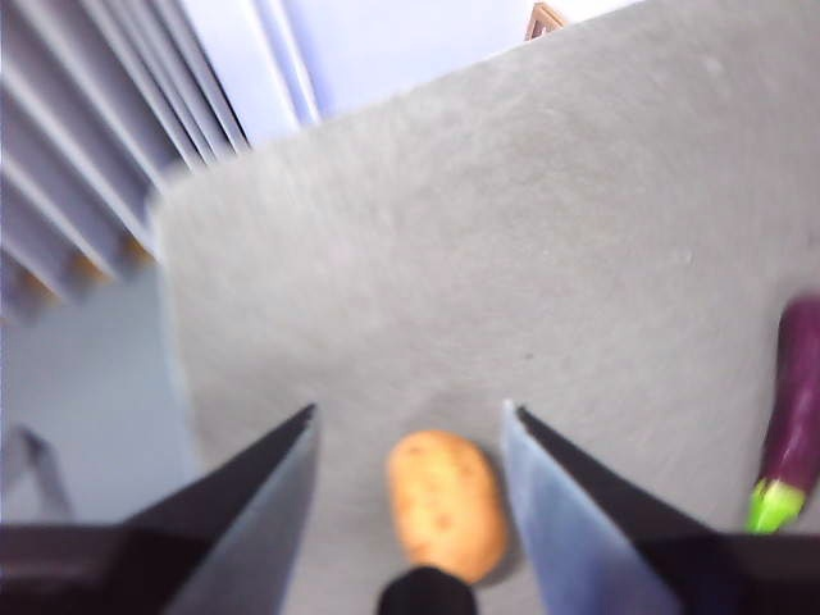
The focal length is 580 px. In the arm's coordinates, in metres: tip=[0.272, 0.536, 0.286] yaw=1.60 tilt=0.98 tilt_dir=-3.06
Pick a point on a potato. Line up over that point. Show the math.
Potato: at (446, 502)
Where the gripper would land: (447, 600)
Offset right in the picture ≈ 0.001 m
Offset up in the picture ≈ 0.043 m
Picture right, in the arm's axes = (cos(yaw), sin(yaw)) = (cos(1.60), sin(1.60)) = (-0.029, 1.000)
Picture up, in the arm's axes = (-sin(yaw), cos(yaw)) = (-1.000, -0.029)
Move = offset right × picture right + offset up × picture up = 0.001 × (-0.029, 1.000) + 0.043 × (-1.000, -0.029) = (-0.043, 0.000) m
Target = tip + move = (0.272, 0.536) + (-0.043, 0.000) = (0.229, 0.536) m
Distance to move = √((-0.043)² + 0.000²) = 0.043 m
Already lined up (within 0.02 m)? 0.043 ≥ 0.02, so no
